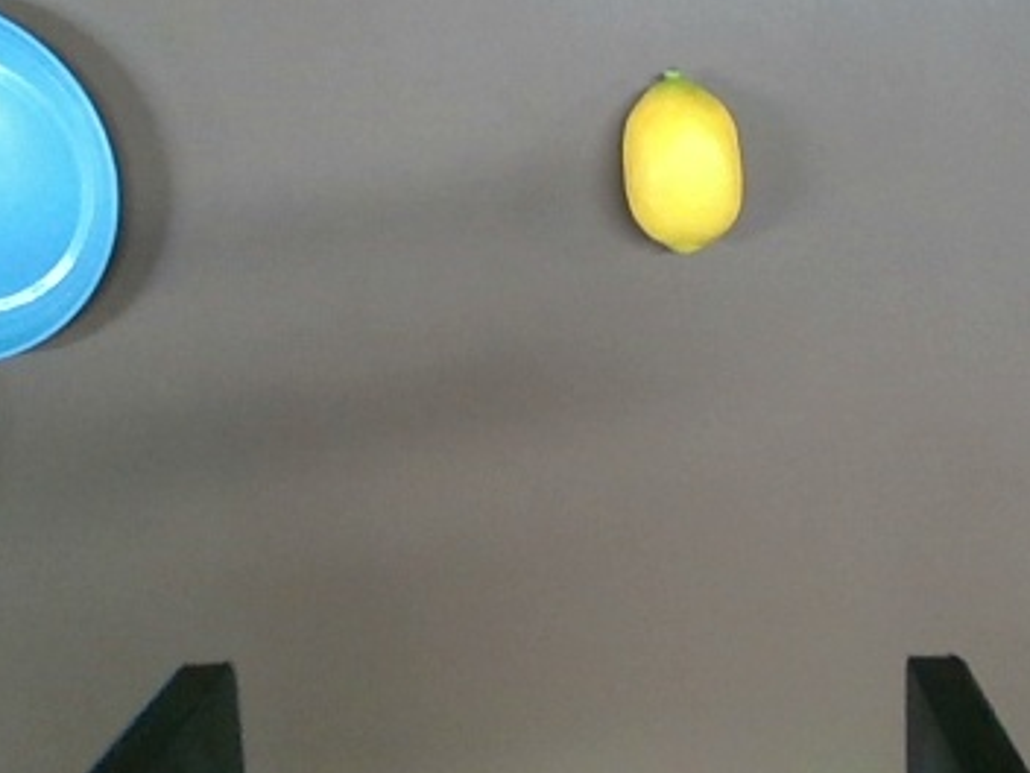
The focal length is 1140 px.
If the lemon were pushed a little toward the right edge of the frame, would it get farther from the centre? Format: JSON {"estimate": "yes"}
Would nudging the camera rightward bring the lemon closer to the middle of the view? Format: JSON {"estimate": "yes"}
